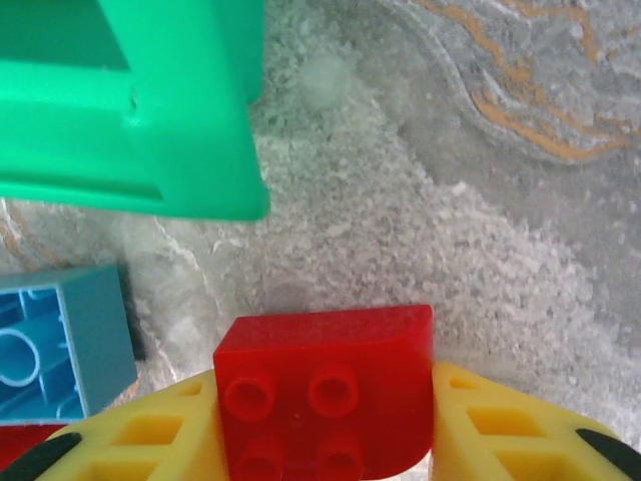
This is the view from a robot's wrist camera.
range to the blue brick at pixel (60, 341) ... 0.088 meters.
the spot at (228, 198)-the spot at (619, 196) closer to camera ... The spot at (228, 198).
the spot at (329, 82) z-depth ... 0.090 meters.
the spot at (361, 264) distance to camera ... 0.096 meters.
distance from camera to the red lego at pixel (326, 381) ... 0.078 meters.
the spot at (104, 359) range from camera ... 0.093 meters.
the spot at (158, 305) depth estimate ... 0.104 meters.
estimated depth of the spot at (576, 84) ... 0.083 meters.
